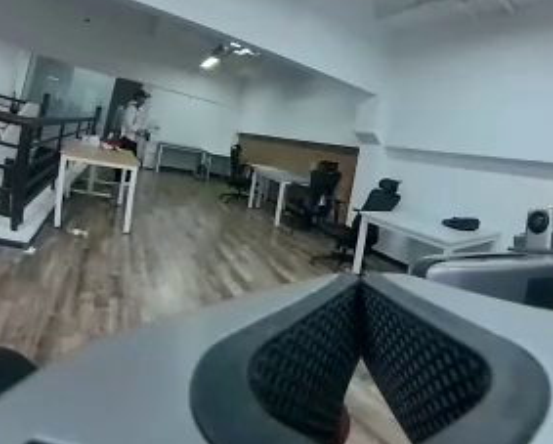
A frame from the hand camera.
which is nearer, the point at 360,59 or the point at 327,202
The point at 360,59.

What distance separates the point at 79,173 from the camera? Answer in feet.
15.0 feet.

I need to know if the point at 206,261 is closer than 21 feet to the camera.
Yes.

How far is the point at 253,77 from where the picture was taken? Answer in feet.
18.8 feet.

